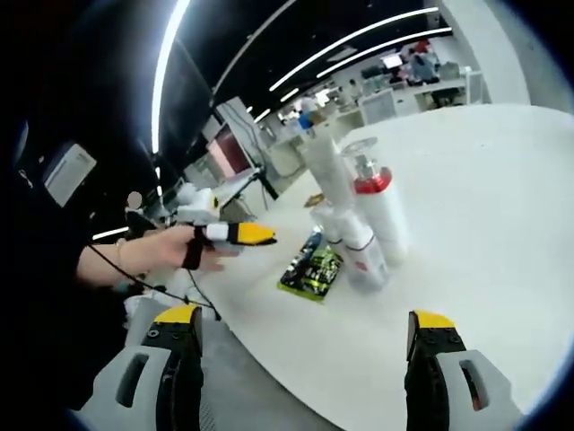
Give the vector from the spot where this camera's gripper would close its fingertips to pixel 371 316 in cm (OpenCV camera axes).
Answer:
(7.6, 5.7, 6.8)

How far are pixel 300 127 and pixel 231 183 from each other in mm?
2529

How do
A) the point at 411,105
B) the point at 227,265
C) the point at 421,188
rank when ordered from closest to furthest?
the point at 421,188 < the point at 227,265 < the point at 411,105

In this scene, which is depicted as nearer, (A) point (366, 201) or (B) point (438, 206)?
(A) point (366, 201)

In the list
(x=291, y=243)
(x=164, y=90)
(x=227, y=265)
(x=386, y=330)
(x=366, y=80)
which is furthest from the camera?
(x=366, y=80)

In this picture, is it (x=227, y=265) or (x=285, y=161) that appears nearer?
(x=227, y=265)

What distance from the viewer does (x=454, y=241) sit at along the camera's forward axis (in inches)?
7.71

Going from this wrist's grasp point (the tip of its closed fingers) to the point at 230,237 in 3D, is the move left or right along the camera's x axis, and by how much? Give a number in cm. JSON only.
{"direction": "left", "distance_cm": 10.3}

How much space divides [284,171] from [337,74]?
3.105m

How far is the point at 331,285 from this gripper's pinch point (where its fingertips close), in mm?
152

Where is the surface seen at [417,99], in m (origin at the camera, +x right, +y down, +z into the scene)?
(1.444, -1.506, 1.592)

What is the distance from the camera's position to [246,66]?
2929 millimetres

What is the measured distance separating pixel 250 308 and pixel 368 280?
0.222m

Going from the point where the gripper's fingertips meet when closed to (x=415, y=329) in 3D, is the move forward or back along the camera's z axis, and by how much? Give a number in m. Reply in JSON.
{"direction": "back", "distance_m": 0.058}

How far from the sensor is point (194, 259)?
0.291 meters

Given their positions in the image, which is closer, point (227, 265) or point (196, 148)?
point (227, 265)

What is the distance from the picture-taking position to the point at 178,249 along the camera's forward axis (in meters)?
0.274

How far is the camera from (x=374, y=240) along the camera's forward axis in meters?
0.190

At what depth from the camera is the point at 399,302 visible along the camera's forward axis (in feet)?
0.620

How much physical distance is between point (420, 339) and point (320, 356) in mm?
168

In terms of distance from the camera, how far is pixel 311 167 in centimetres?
22.8

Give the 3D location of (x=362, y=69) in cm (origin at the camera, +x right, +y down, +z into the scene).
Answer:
(164.4, -394.0, 346.0)

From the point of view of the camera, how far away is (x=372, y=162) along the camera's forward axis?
17.8cm

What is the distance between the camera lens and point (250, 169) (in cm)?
74.1

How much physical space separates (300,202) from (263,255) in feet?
0.716

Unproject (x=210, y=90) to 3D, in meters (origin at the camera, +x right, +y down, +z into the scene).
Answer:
(-0.287, -0.430, 0.451)

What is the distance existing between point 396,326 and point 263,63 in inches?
189.66
